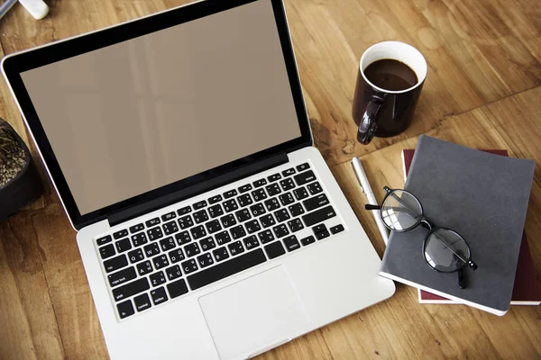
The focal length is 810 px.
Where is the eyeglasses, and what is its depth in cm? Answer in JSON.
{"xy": [436, 238], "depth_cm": 91.2}
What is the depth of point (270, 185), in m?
0.961
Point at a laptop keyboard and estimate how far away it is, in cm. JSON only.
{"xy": [215, 238], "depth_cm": 92.9}
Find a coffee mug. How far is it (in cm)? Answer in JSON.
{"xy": [387, 89], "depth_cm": 98.0}
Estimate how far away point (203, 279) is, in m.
0.910
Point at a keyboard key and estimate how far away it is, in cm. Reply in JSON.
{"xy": [226, 269], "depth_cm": 91.6}
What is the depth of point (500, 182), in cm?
95.5
